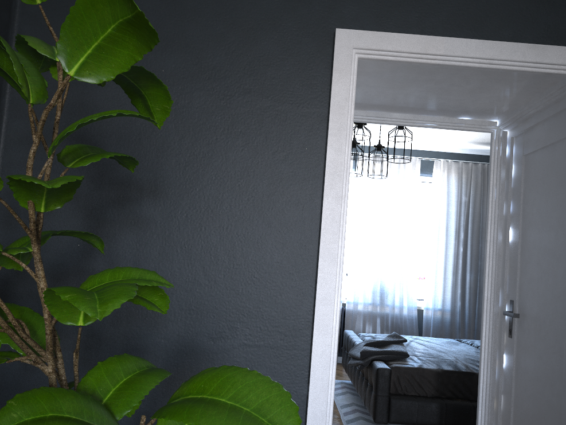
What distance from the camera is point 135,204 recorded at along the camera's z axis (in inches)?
83.0

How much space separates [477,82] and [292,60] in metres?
0.96

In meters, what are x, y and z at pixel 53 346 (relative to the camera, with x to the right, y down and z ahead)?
(-0.47, 0.28, 1.05)

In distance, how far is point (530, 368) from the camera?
2.59 metres

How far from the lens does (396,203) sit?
6651 mm

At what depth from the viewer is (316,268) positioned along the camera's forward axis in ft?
6.84

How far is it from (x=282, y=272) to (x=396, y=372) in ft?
7.19

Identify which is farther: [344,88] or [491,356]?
[491,356]

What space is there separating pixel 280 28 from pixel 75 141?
3.22ft

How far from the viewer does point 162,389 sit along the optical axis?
204 cm

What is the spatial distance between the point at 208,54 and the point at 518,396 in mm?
2338

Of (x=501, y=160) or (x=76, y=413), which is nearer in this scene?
(x=76, y=413)

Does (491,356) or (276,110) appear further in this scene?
(491,356)

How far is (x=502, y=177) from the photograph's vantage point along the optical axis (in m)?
3.03

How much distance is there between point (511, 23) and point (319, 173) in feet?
3.43

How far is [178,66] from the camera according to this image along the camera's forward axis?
2.16 m

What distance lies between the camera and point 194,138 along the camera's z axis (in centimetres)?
213

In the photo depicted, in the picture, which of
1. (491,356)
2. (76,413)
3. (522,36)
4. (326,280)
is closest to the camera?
(76,413)

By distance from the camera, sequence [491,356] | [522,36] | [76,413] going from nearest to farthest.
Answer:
[76,413], [522,36], [491,356]

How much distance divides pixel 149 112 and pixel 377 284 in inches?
221

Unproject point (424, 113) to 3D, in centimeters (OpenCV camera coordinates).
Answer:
(84, -59, 304)

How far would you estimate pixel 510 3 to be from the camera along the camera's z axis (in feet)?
7.20

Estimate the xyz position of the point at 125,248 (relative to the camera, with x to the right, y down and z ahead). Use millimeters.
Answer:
(-646, 149, 2090)
